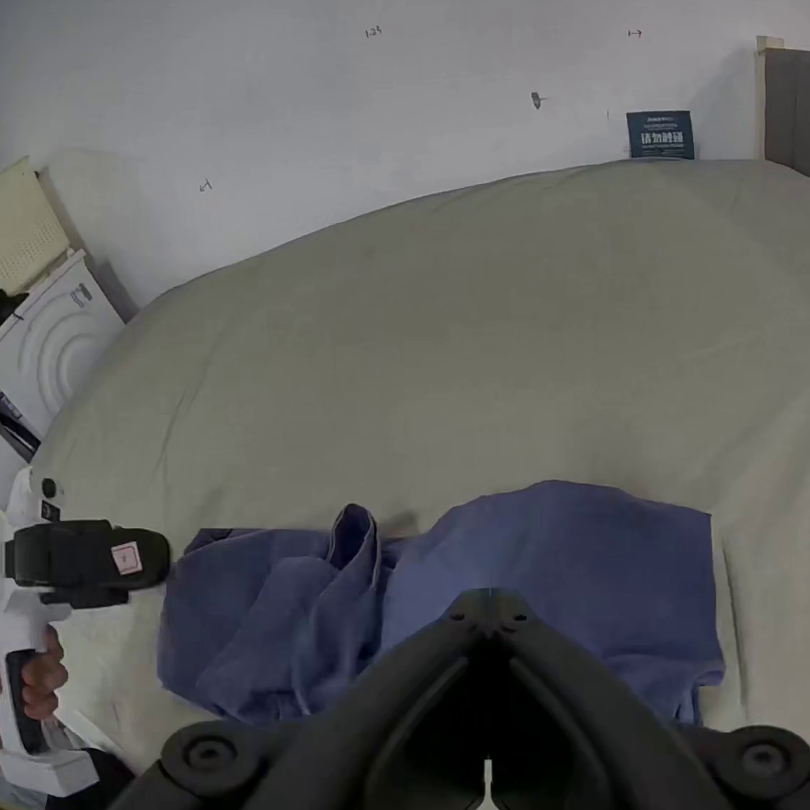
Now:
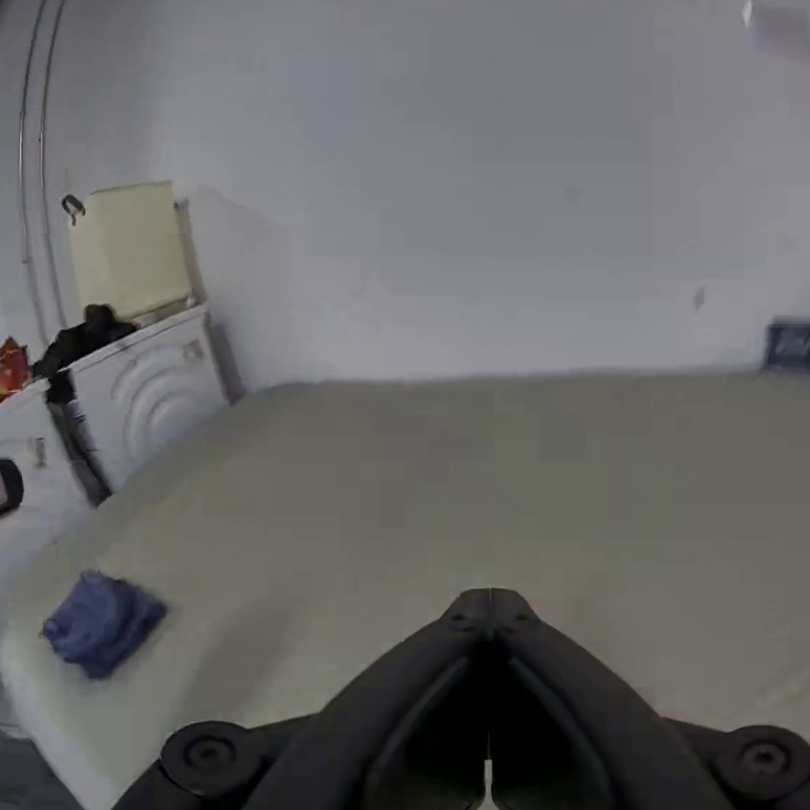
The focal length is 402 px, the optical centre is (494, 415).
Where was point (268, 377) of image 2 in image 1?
[154, 288]
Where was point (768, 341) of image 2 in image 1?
[631, 133]
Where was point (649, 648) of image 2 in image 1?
[370, 439]
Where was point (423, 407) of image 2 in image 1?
[269, 269]
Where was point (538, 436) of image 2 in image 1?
[352, 264]
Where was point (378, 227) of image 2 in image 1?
[206, 118]
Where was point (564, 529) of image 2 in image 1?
[335, 339]
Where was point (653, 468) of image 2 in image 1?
[447, 265]
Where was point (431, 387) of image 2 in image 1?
[283, 250]
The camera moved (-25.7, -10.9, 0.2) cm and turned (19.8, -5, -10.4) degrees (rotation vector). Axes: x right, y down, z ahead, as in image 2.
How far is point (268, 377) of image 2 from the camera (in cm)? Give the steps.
Match in image 1: (154, 288)
Lens distortion: too large to triangulate
Depth: about 134.7 cm
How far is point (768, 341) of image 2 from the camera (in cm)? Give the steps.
Match in image 1: (631, 133)
Lens distortion: too large to triangulate
Depth: about 97.3 cm
